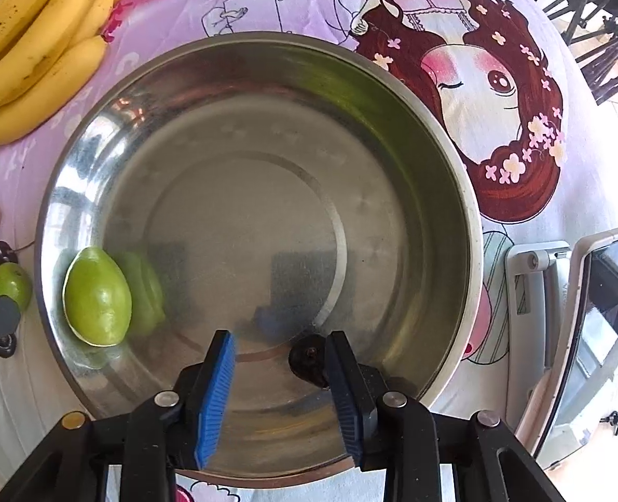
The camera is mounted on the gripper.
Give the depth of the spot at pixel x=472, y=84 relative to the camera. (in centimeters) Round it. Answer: 17 centimeters
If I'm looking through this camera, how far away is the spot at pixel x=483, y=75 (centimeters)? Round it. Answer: 17 centimeters
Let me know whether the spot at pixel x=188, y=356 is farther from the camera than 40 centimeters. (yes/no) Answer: No
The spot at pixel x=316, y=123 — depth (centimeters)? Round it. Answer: 17 centimeters
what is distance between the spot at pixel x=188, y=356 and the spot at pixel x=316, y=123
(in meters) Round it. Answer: 0.15 meters
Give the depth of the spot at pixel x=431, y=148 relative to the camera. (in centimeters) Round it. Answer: 14 centimeters
